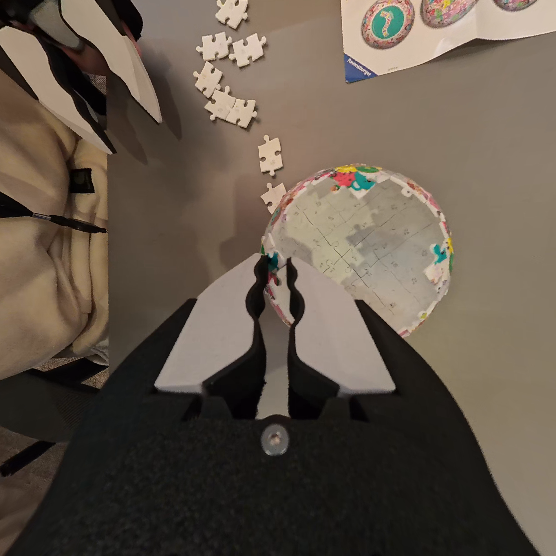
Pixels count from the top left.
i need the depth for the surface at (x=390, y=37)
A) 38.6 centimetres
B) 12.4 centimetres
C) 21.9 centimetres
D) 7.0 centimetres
C) 21.9 centimetres
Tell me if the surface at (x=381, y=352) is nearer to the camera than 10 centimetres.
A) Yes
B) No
A) Yes
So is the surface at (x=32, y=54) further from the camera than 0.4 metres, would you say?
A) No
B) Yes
A) No
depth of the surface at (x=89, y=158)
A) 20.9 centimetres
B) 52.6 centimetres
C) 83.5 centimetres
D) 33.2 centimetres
D) 33.2 centimetres
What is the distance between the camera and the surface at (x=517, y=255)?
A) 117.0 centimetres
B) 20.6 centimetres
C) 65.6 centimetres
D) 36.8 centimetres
B) 20.6 centimetres
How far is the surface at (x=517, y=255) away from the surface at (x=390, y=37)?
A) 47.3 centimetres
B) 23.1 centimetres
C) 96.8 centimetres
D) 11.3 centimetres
B) 23.1 centimetres
